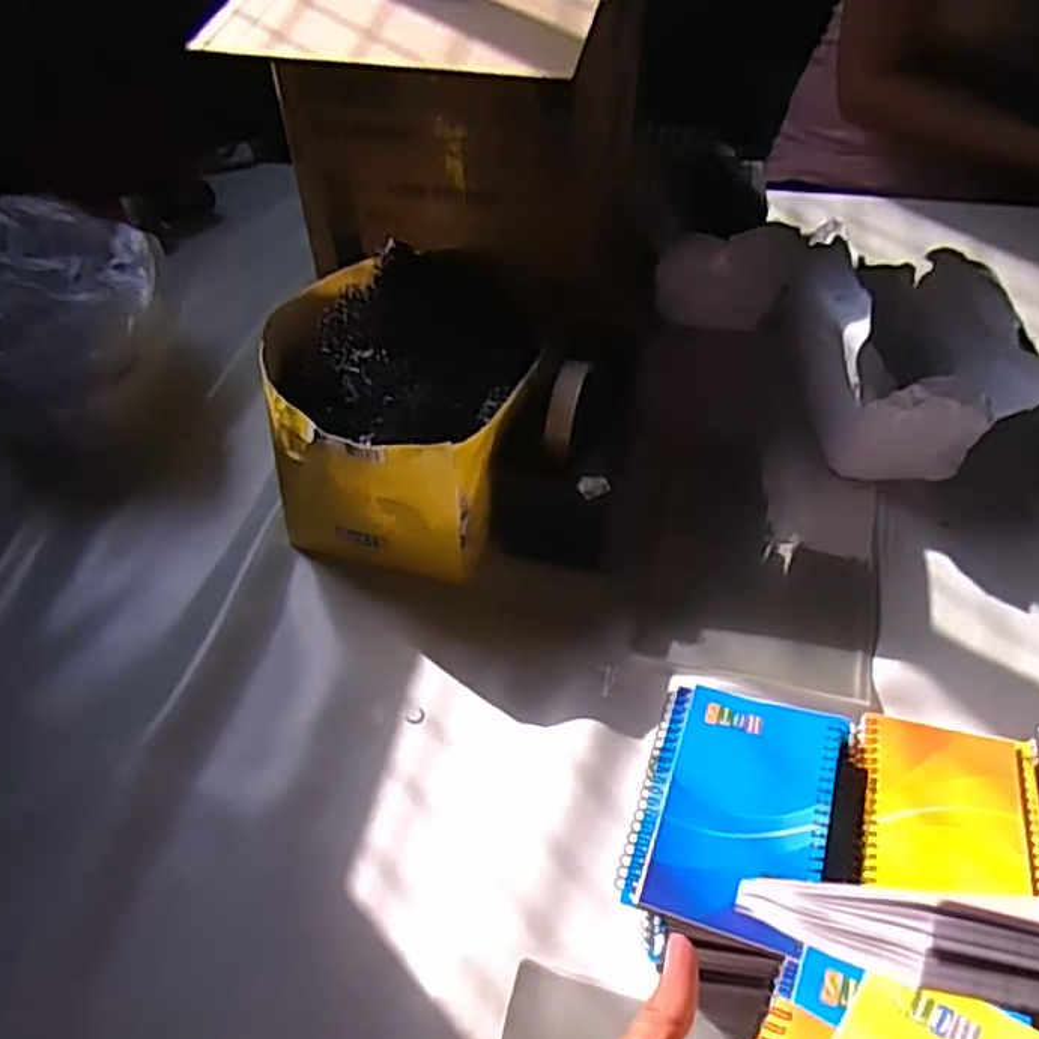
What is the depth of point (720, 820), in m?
0.434
